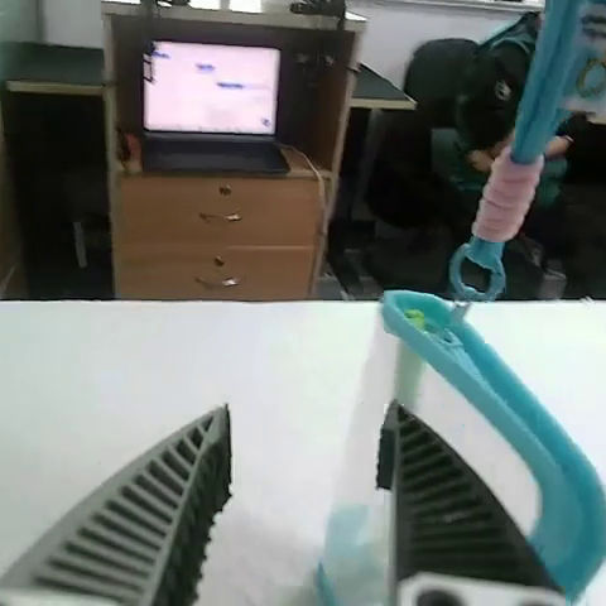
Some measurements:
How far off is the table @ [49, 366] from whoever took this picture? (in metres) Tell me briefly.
About 0.49 m.
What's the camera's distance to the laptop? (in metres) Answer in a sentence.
The depth is 1.40 m.
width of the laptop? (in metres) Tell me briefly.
Just about 0.33 m.
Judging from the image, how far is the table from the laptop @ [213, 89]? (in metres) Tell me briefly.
Looks like 1.08 m.
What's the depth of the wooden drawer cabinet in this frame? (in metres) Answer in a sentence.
The camera is 1.37 m from the wooden drawer cabinet.
